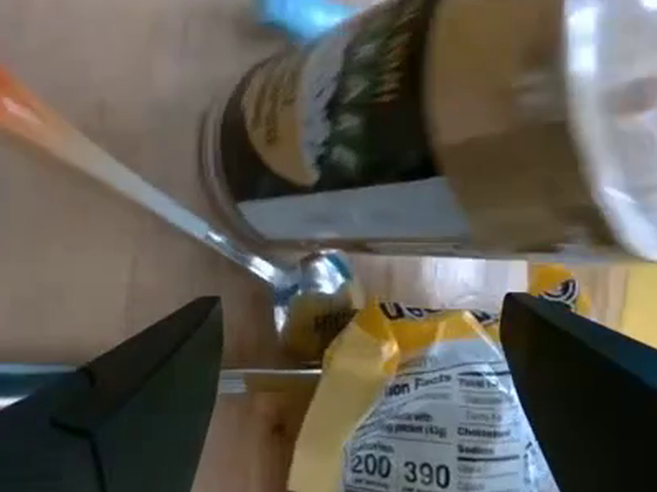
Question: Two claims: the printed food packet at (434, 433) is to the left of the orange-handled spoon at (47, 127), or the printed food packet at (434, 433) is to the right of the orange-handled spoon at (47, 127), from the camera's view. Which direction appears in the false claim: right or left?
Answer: Left

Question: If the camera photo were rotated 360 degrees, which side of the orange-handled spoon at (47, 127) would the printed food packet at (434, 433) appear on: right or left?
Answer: Right

